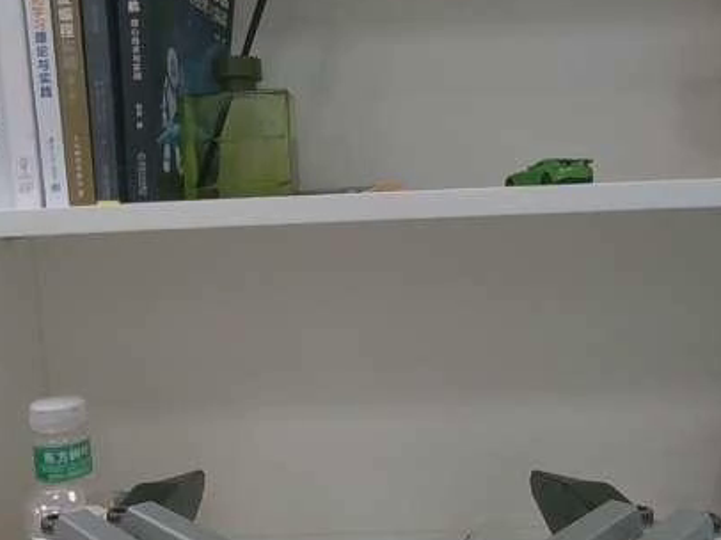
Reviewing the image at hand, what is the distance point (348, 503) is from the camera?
28.47 inches

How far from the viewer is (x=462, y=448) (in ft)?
2.365

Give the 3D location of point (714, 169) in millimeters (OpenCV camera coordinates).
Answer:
(345, -97, 704)

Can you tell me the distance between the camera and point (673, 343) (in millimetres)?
717

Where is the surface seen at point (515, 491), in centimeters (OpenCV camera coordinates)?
(16.3, 23.3, 72.5)

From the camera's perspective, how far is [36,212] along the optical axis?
0.459 metres

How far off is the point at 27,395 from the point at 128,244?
0.584 feet

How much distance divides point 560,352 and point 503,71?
0.283 metres

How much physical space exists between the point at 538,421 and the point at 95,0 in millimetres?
554

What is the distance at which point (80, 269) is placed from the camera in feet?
2.304

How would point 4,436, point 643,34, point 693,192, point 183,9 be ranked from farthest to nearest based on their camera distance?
point 643,34 > point 4,436 > point 183,9 > point 693,192

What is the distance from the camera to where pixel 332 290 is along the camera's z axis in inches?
27.87

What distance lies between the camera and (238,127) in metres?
0.573

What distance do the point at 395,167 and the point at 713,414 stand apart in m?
0.414

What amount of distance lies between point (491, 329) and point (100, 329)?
40.0cm

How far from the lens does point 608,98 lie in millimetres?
699

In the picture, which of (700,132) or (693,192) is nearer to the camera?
(693,192)

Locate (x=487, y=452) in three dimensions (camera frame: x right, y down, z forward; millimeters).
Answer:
(132, 190, 721)

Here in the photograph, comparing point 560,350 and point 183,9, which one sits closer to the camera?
point 183,9

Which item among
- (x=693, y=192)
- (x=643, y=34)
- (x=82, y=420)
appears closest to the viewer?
(x=693, y=192)

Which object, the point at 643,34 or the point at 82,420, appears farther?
the point at 643,34

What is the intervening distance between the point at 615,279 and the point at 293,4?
415 mm

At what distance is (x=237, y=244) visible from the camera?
70.3 cm
